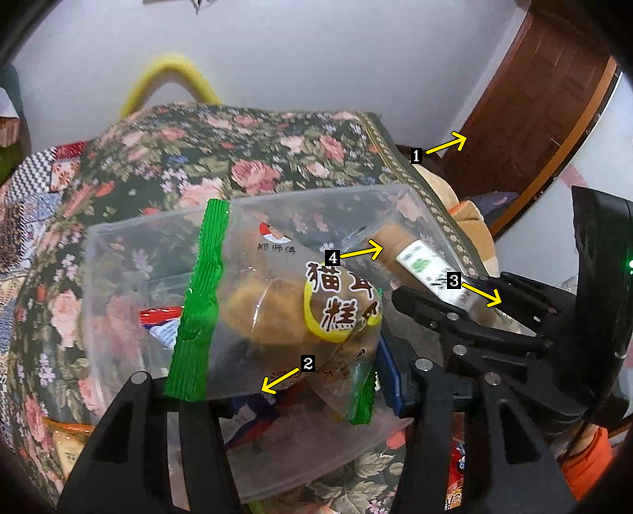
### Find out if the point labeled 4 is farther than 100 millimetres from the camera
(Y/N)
Y

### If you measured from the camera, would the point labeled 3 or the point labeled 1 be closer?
point labeled 3

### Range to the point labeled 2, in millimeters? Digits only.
70

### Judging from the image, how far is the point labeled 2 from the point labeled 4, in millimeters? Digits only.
120

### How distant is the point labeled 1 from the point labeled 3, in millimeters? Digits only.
2099

